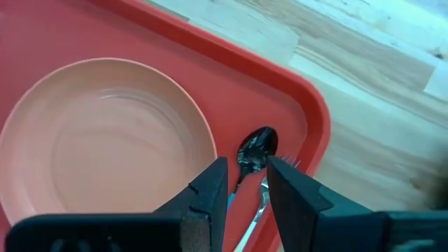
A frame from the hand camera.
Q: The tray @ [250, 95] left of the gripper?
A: no
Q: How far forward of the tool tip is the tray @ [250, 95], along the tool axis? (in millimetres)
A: 188 millimetres
